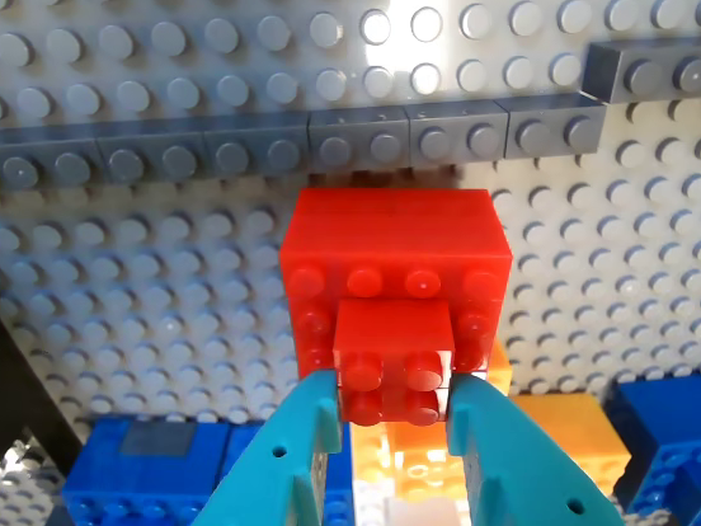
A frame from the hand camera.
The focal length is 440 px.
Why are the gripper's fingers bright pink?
They aren't pink; they're light blue.
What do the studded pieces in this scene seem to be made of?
Shiny plastic
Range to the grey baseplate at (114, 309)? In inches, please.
In camera coordinates, the grey baseplate at (114, 309) has a depth of 3.6 inches.
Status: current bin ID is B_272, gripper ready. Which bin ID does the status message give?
B_272
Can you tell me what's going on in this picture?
A gripper with two light blue fingers is at a stack of red toy bricks on a grey studded surface, with blue, orange and dark grey bricks around it.
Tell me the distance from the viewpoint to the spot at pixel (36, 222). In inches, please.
The camera's distance to the spot at pixel (36, 222) comes out to 3.2 inches.
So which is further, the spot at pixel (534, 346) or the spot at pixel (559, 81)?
Of the spot at pixel (534, 346) and the spot at pixel (559, 81), the one sitting further away is the spot at pixel (534, 346).
